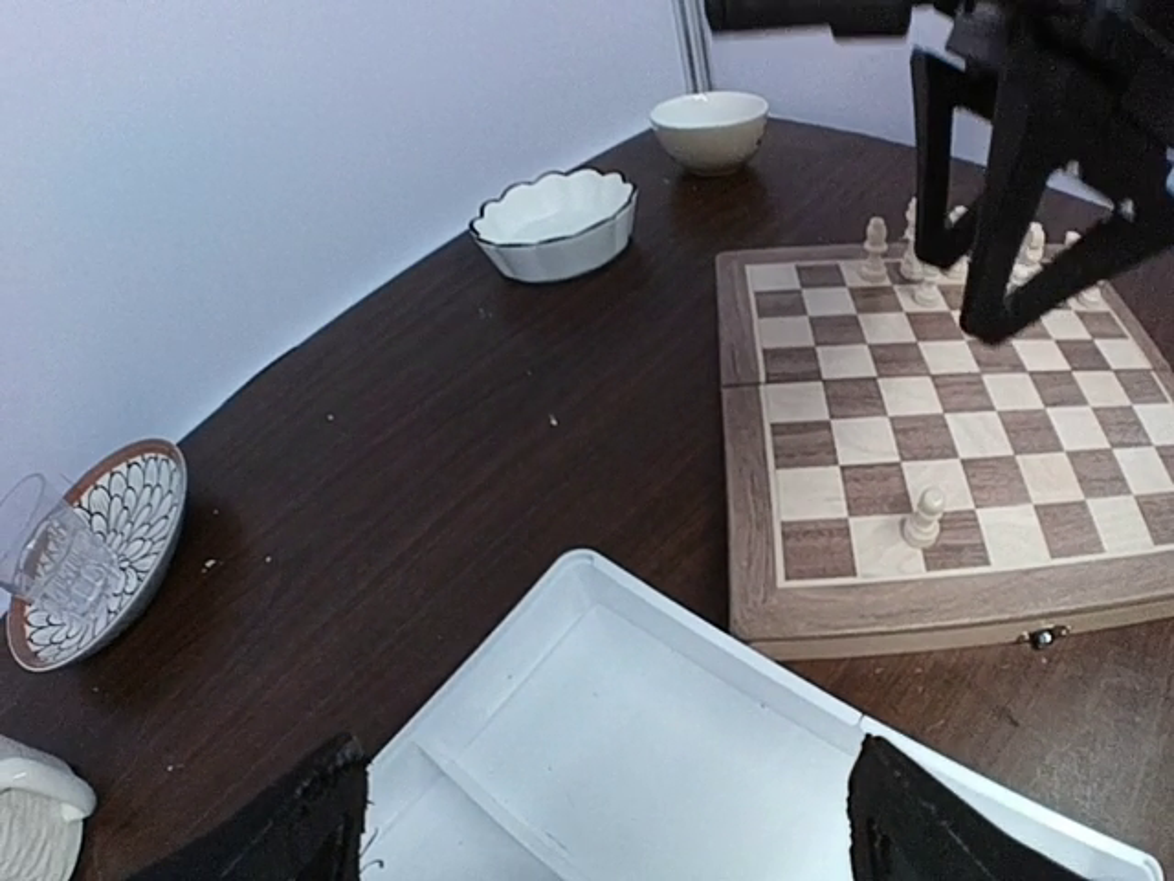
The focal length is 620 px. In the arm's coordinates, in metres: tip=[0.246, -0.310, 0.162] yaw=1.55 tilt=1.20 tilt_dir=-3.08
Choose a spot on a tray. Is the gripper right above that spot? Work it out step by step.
Tray: pixel (587, 566)
Going straight down, the gripper lands at: (686, 865)
Gap right in the image ≈ -0.030 m
Gap up in the image ≈ 0.116 m
Image right, in the arm's axes = (cos(yaw), sin(yaw)) = (cos(1.55), sin(1.55)) = (0.021, 1.000)
Image up, in the arm's axes = (-sin(yaw), cos(yaw)) = (-1.000, 0.021)
Move = gap right × image right + gap up × image up = -0.030 × (0.021, 1.000) + 0.116 × (-1.000, 0.021) = (-0.117, -0.028) m
Target = tip + move = (0.246, -0.310) + (-0.117, -0.028) = (0.129, -0.338) m
Length of the move = √((-0.117)² + (-0.028)²) = 0.120 m
Lined up (within 0.02 m)? 0.120 ≥ 0.02, so no
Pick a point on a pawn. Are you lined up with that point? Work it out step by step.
Pawn: pixel (923, 520)
Going straight down, the gripper lands at: (686, 865)
Gap right in the image ≈ 0.115 m
Gap up in the image ≈ 0.124 m
Image right, in the arm's axes = (cos(yaw), sin(yaw)) = (cos(1.55), sin(1.55)) = (0.021, 1.000)
Image up, in the arm's axes = (-sin(yaw), cos(yaw)) = (-1.000, 0.021)
Move = gap right × image right + gap up × image up = 0.115 × (0.021, 1.000) + 0.124 × (-1.000, 0.021) = (-0.122, 0.118) m
Target = tip + move = (0.246, -0.310) + (-0.122, 0.118) = (0.124, -0.192) m
Length of the move = √((-0.122)² + 0.118²) = 0.170 m
Lined up (within 0.02 m)? 0.170 ≥ 0.02, so no
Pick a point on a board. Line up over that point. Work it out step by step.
Board: pixel (863, 395)
Going straight down, the gripper lands at: (686, 865)
Gap right in the image ≈ 0.110 m
Gap up in the image ≈ 0.206 m
Image right, in the arm's axes = (cos(yaw), sin(yaw)) = (cos(1.55), sin(1.55)) = (0.021, 1.000)
Image up, in the arm's axes = (-sin(yaw), cos(yaw)) = (-1.000, 0.021)
Move = gap right × image right + gap up × image up = 0.110 × (0.021, 1.000) + 0.206 × (-1.000, 0.021) = (-0.204, 0.114) m
Target = tip + move = (0.246, -0.310) + (-0.204, 0.114) = (0.042, -0.196) m
Length of the move = √((-0.204)² + 0.114²) = 0.234 m
Lined up to begin with (within 0.02 m)? 0.234 ≥ 0.02, so no
